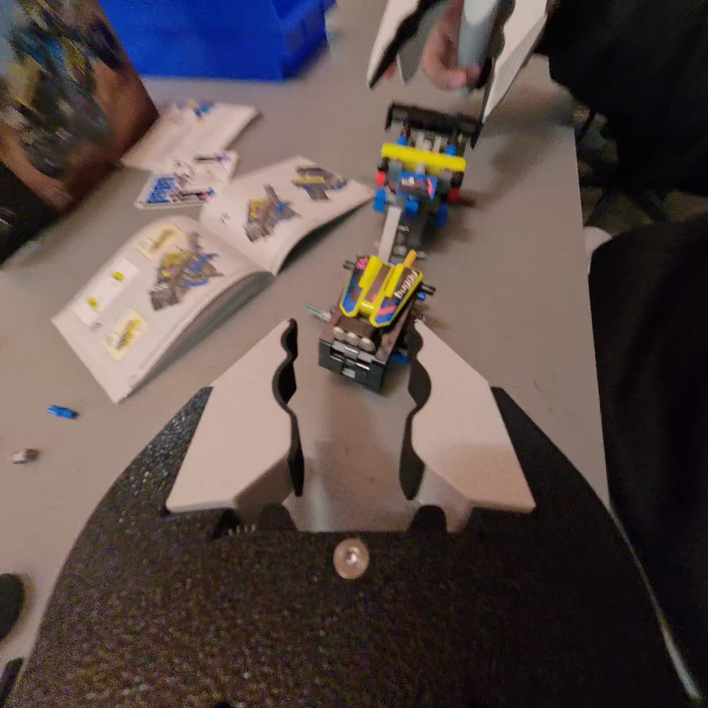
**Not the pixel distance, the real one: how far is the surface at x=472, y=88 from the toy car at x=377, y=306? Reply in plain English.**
roughly 10.5 in

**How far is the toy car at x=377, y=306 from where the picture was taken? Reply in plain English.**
6.1 in from the camera.

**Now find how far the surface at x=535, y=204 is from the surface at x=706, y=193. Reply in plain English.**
Looks like 8.2 in.

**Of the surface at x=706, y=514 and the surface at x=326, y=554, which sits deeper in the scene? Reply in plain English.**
The surface at x=706, y=514 sits farther back.

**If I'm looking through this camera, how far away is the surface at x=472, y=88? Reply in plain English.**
Close to 10.7 in.

